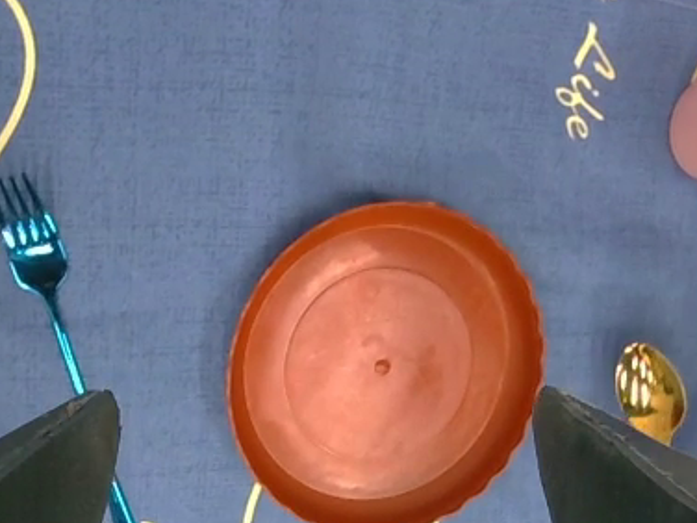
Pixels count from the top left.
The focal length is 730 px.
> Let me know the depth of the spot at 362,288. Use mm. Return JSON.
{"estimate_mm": 374}
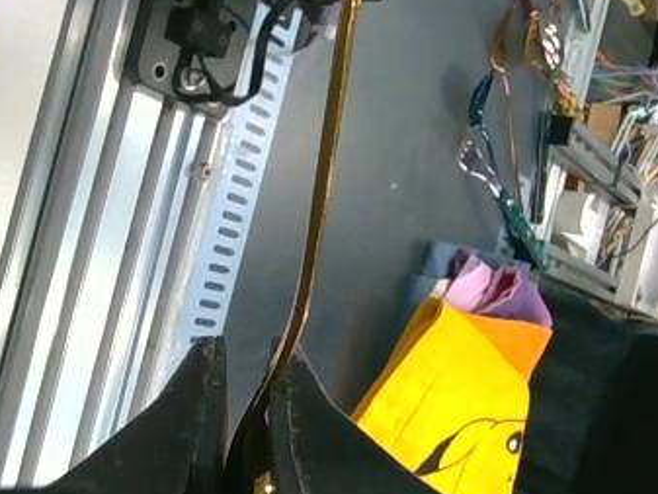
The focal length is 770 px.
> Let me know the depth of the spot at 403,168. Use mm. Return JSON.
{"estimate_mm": 591}
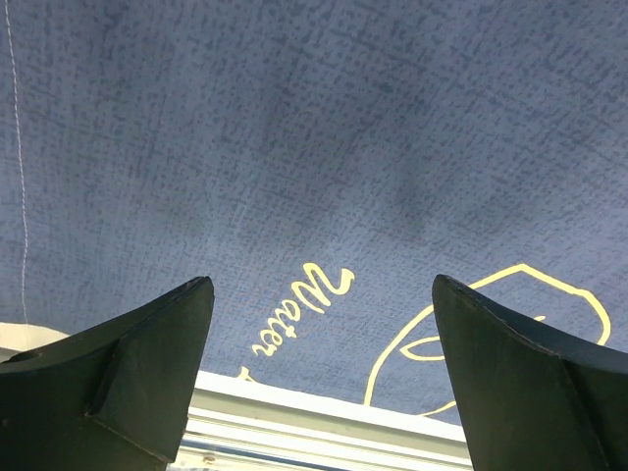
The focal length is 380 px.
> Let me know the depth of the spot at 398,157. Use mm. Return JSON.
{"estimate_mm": 137}
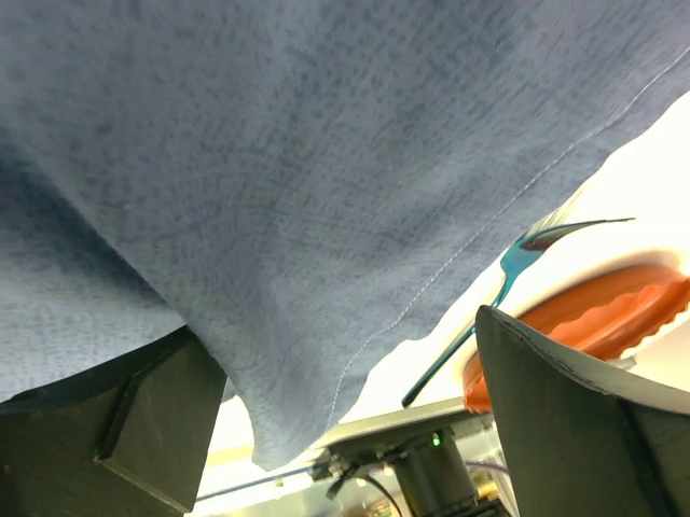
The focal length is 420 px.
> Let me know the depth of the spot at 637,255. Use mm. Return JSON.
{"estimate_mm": 240}
